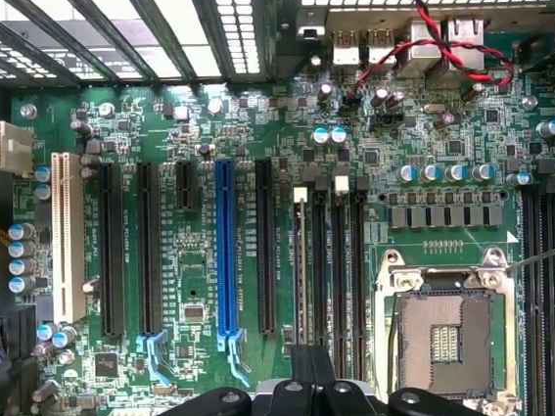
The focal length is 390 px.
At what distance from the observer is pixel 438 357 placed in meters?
0.21

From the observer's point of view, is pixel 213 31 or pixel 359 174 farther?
pixel 359 174

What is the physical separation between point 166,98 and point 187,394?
0.526 feet

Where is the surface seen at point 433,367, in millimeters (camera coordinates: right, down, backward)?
(84, 86, -204)

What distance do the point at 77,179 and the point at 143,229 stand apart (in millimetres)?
43

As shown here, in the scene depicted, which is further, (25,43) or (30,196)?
(30,196)

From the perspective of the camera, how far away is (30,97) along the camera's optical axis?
0.680ft

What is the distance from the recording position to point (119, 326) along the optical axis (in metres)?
0.20

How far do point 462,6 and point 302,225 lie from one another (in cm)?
12.6

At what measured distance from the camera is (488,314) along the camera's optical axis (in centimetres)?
20.4

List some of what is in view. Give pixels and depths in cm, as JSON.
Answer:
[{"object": "socket", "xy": [447, 331], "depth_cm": 20.6}, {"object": "motherboard again", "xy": [211, 131], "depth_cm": 20.9}]

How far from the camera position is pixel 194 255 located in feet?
0.68

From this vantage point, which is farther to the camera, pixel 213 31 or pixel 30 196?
pixel 30 196

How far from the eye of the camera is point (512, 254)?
8.15 inches

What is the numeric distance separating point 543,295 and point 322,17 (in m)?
0.19

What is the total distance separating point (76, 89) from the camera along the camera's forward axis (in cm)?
20.8

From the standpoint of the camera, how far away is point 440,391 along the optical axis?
204mm

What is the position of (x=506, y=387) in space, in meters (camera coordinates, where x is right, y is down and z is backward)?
(0.124, 0.097, -0.204)
